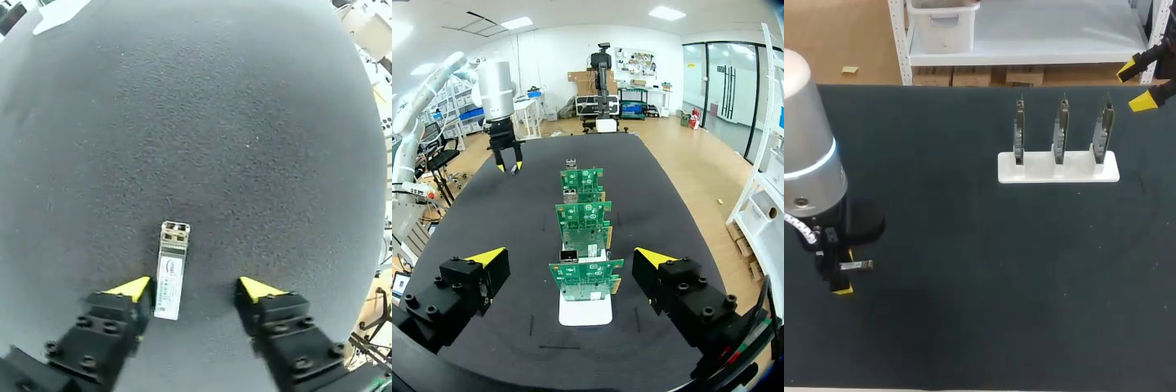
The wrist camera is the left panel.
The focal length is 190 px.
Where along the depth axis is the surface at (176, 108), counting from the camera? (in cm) Roughly 10.4 cm
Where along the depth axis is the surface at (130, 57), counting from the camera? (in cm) Roughly 10.8 cm
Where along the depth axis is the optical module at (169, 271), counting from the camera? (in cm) Roughly 8.9 cm
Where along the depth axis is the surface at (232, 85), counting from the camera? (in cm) Roughly 10.7 cm
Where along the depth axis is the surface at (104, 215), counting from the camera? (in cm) Roughly 9.7 cm
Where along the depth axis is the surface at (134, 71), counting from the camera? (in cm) Roughly 10.6 cm
